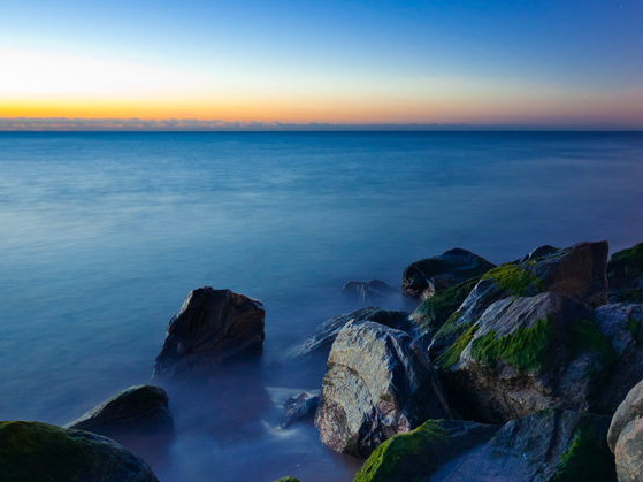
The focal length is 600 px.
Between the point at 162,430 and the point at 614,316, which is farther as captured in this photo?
the point at 162,430

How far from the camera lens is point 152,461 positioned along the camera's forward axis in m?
6.80

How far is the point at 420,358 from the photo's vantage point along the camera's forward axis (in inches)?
220

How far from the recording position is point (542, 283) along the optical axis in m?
7.36

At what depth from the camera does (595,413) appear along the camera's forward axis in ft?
14.1

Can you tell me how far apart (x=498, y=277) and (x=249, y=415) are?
3.75m

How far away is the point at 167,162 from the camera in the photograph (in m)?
71.1

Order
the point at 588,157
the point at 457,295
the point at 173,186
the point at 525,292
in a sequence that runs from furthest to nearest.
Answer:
the point at 588,157, the point at 173,186, the point at 457,295, the point at 525,292

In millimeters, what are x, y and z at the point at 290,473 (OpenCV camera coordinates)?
(-284, 2381, 6123)

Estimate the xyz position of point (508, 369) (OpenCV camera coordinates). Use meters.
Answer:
(1.72, 1.18, 5.19)

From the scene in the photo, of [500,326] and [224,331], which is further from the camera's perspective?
[224,331]

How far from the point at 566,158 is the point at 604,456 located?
228 feet

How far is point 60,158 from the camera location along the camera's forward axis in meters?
83.4

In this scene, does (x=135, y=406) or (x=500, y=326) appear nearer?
(x=500, y=326)

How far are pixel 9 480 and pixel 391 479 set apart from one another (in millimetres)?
2570

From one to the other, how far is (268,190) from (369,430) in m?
32.9

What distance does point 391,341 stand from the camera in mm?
5836

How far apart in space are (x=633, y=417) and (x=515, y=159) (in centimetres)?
6679

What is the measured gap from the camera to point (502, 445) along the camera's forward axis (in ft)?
13.7

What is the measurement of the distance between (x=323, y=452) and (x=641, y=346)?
3.44 metres

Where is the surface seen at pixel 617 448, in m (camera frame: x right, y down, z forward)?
(1.77, 1.24, 3.27)

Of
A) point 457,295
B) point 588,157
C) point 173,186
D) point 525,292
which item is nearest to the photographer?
point 525,292

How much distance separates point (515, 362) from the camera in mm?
5142
